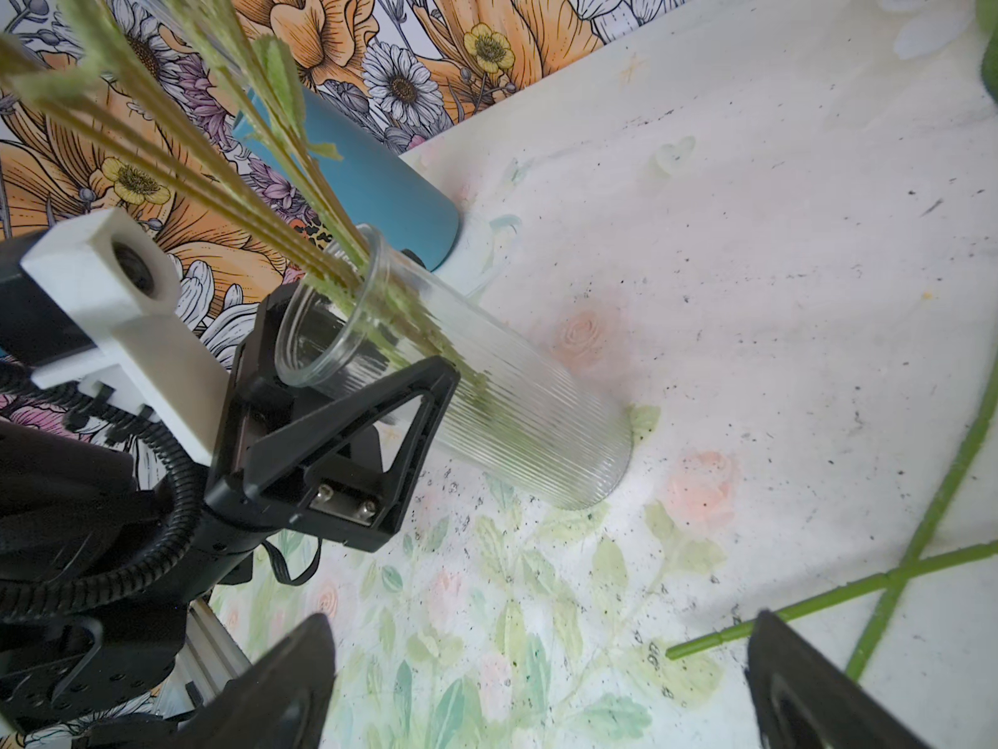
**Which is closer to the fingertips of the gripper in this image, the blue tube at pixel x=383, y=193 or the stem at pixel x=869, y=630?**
stem

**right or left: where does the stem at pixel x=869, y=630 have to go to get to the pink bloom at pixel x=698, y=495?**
left

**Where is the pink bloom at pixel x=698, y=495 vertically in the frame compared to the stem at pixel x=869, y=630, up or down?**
up

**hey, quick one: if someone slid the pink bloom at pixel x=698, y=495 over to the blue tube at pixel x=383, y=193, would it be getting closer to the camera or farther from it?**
farther

